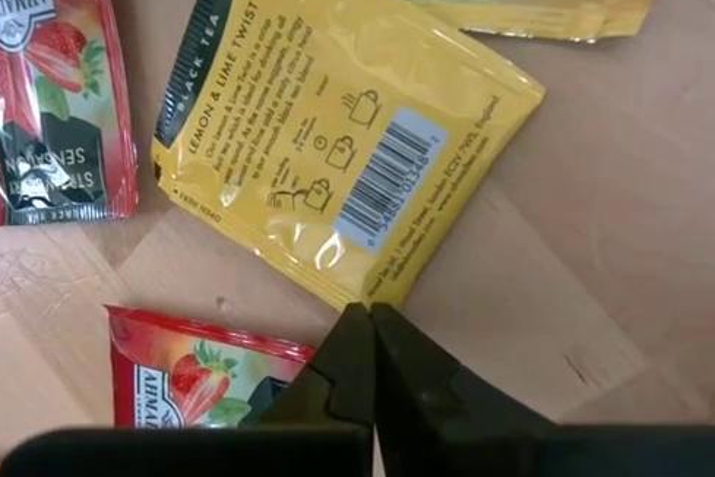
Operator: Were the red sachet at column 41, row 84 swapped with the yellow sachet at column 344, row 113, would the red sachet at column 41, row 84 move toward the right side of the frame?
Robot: yes
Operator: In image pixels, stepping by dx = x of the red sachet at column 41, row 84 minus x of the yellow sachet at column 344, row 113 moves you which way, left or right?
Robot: left
